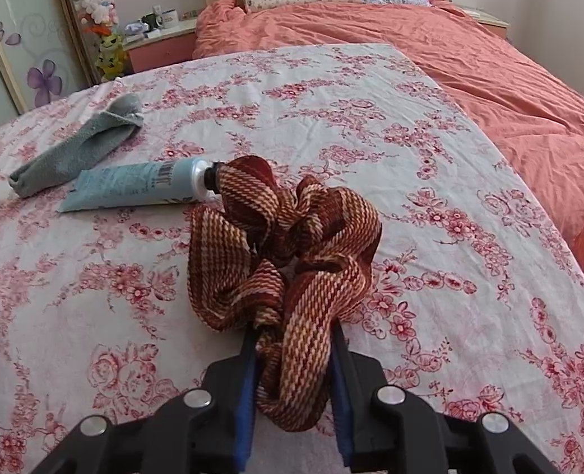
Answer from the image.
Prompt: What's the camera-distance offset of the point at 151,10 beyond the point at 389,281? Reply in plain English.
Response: The range offset of the point at 151,10 beyond the point at 389,281 is 60.1 in.

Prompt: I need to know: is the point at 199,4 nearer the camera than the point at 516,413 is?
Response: No

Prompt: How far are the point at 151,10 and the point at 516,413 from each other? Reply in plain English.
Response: The segment joining the point at 151,10 and the point at 516,413 has a length of 92.9 in.

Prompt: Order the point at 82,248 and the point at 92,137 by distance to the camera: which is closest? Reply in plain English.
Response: The nearer to the camera, of the point at 82,248 and the point at 92,137, is the point at 82,248.

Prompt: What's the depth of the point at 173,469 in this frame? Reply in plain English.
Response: In camera coordinates, the point at 173,469 has a depth of 2.0 in.

